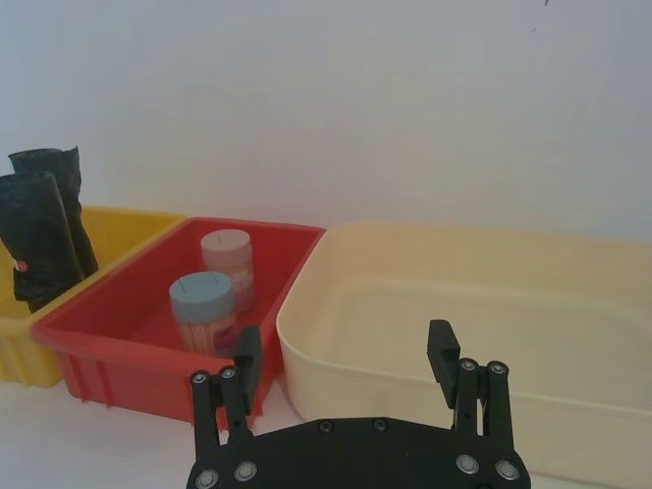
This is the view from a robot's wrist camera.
Could you work out the distance between the cream tub located at (571, 337) and pixel (85, 365)? Roughly is fine.
=> approximately 43 cm
Estimate depth: the cream tub located at (571, 337). Roughly is fine.
=> approximately 39 cm
What distance separates pixel (85, 365) from the camera? Roughly is fine.
=> approximately 29 cm
camera to pixel (89, 459) distance pls
Roughly is fine.
=> approximately 28 cm
Which is more close to camera, pixel (233, 195) or pixel (523, 240)?
=> pixel (523, 240)
camera to pixel (384, 261) distance pls
Roughly is fine.
=> approximately 48 cm
From the camera, how far is pixel (471, 376)? Roughly is fine.
=> approximately 14 cm
